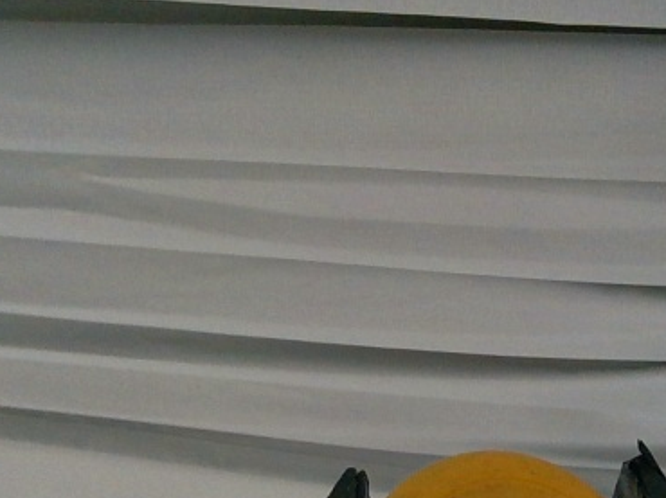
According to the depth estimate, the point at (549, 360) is 58.6 cm from the camera.
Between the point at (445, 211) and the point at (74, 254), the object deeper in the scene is the point at (74, 254).
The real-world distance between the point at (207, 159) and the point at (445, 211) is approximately 14.2 cm.
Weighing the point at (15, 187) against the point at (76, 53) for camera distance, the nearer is the point at (76, 53).
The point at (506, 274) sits 48.8 cm from the camera.
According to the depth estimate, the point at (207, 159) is 41.2 cm from the camera.
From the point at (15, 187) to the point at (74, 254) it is 7.1 cm.
